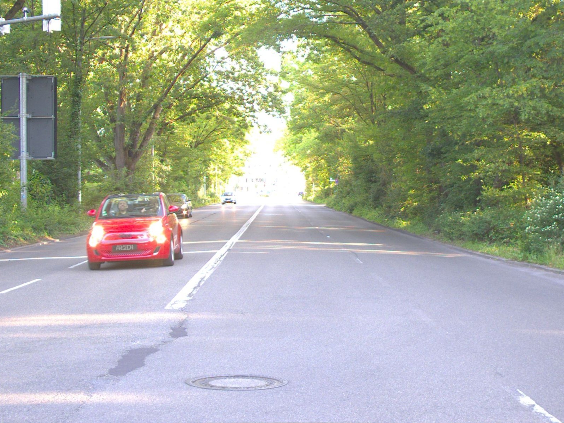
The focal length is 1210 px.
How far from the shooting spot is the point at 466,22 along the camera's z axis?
3741 centimetres

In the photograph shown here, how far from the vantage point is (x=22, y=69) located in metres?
48.4

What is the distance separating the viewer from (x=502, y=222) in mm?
31618

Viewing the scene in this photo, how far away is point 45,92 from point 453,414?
124 ft

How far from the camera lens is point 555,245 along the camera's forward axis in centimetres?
2529

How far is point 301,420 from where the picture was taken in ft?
25.8

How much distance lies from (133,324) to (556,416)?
6.57 metres

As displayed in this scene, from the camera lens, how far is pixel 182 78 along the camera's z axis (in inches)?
2697

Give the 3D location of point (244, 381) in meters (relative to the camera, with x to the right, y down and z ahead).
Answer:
(-0.30, 1.33, 9.54)

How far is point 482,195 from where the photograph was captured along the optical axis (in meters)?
36.2

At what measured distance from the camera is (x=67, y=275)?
22473mm

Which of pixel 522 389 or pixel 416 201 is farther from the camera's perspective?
pixel 416 201

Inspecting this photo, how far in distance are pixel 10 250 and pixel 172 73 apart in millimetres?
40533

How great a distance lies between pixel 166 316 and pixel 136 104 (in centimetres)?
5770

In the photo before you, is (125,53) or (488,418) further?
(125,53)

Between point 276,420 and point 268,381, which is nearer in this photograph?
point 276,420

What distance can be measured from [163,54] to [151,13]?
362 inches

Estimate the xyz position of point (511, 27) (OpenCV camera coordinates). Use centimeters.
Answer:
(628, -501, 3305)

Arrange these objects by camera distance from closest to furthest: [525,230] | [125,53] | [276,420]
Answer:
[276,420]
[525,230]
[125,53]

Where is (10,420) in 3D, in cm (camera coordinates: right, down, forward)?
(-179, 136, 796)

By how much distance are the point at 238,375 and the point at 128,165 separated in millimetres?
61476

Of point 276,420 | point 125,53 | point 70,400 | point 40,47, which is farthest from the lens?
point 125,53

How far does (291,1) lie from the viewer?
152ft
